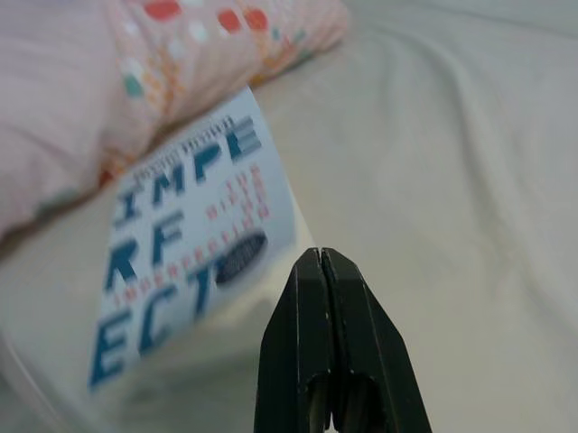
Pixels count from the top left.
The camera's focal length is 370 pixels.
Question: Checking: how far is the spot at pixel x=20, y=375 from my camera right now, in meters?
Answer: 0.226 m.

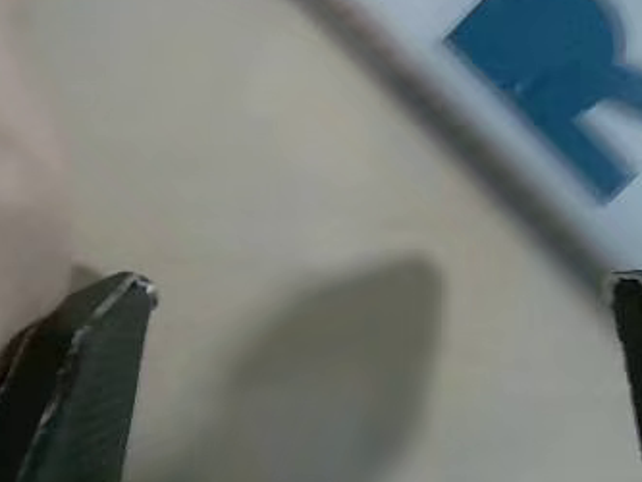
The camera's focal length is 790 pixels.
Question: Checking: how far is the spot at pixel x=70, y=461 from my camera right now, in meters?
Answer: 0.073 m.

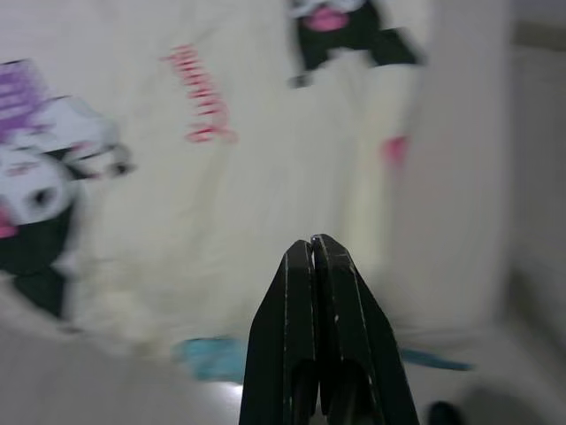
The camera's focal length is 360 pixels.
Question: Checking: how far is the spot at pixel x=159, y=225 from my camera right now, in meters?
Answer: 0.377 m.

